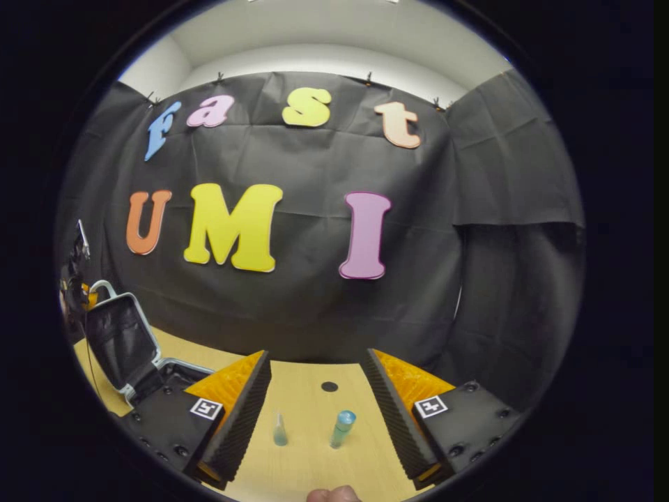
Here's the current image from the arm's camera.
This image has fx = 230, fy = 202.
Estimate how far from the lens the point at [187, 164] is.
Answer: Relative to the camera, the point at [187, 164] sits at a depth of 0.695 metres.
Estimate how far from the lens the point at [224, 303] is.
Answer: Relative to the camera, the point at [224, 303] sits at a depth of 0.729 metres.
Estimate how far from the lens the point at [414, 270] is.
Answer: Relative to the camera, the point at [414, 270] sits at a depth of 0.787 metres.
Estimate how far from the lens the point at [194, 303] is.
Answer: Relative to the camera, the point at [194, 303] sits at a depth of 0.721 metres.
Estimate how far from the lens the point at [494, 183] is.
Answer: Relative to the camera, the point at [494, 183] sits at a depth of 0.653 metres.
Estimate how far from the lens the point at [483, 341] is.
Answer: Relative to the camera, the point at [483, 341] sits at a depth of 0.656 metres.
